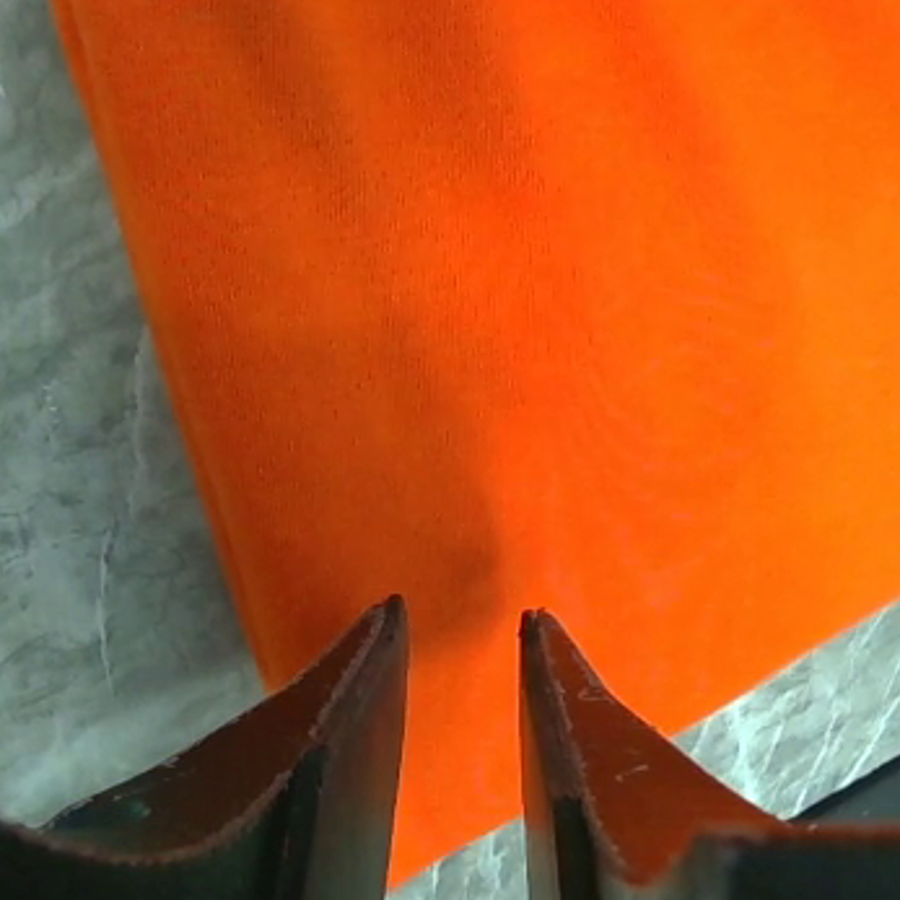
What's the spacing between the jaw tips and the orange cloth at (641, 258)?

7.0 cm

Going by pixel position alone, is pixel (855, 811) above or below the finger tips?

below

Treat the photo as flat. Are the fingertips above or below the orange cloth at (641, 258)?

below

